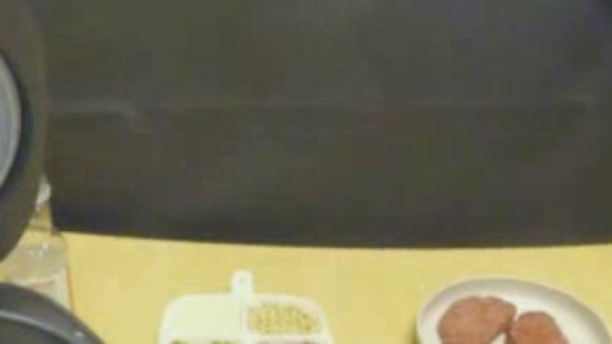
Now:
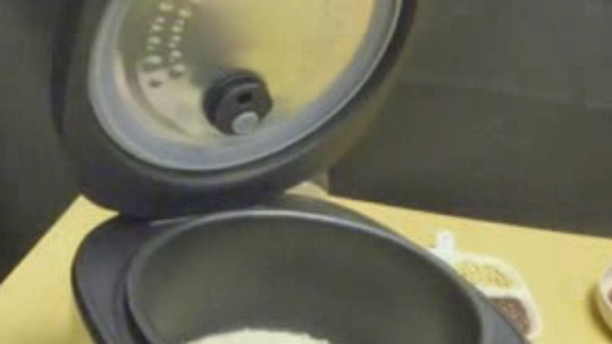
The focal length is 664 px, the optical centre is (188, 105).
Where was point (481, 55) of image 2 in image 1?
[266, 72]
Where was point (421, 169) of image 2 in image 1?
[223, 200]
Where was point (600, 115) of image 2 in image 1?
[420, 119]
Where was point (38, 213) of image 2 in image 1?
out of view
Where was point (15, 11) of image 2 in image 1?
out of view
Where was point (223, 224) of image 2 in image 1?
out of view
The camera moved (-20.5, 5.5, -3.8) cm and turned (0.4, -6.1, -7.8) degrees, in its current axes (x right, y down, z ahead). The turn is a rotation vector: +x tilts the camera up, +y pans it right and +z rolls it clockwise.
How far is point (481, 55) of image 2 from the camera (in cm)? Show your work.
Match in image 1: (266, 72)
Lens distortion: too large to triangulate
Estimated depth ≈ 81.3 cm
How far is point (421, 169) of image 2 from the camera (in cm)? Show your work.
Match in image 1: (223, 200)
Lens distortion: too large to triangulate
Estimated depth ≈ 86.7 cm
